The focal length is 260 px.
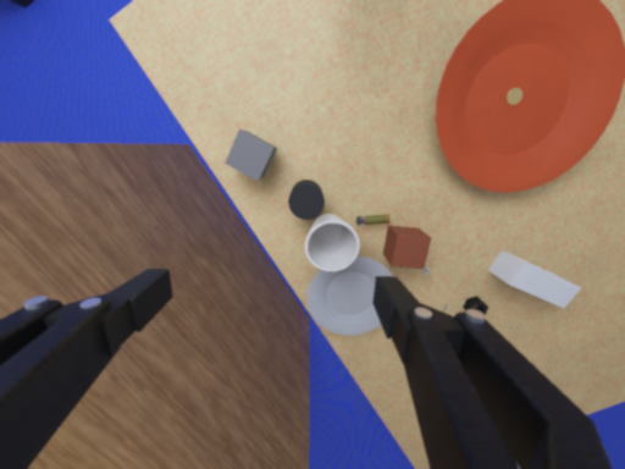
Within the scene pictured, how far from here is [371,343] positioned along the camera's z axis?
1.640 ft

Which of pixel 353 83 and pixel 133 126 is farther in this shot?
pixel 133 126

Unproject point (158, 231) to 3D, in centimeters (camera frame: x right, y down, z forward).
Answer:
(-40.8, -0.8, 69.7)

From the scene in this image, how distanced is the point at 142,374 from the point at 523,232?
0.699 m

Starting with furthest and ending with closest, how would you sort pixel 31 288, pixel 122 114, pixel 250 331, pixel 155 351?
pixel 122 114, pixel 250 331, pixel 155 351, pixel 31 288

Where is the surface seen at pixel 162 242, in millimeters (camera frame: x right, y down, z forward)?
(-393, 21, 693)

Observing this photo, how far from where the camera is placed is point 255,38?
34.2 cm

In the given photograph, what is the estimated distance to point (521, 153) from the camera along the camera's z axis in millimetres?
387

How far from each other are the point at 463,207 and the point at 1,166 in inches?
29.61

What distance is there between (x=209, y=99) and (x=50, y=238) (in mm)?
367

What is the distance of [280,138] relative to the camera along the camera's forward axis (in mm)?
381

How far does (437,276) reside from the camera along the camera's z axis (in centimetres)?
45.6

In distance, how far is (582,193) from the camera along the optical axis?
1.350 ft

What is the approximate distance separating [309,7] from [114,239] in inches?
22.07

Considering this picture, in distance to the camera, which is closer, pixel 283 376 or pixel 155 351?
pixel 155 351

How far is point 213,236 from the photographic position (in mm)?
945

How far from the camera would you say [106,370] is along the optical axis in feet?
1.392

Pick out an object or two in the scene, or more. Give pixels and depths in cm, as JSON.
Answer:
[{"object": "cube", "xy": [407, 247], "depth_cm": 38.3}, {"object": "cup", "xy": [331, 243], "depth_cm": 42.6}, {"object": "cylinder", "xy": [307, 199], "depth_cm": 36.0}, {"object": "coin", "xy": [514, 95], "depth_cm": 36.1}, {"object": "battery", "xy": [372, 219], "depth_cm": 40.7}, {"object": "block", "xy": [250, 154], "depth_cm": 34.2}]
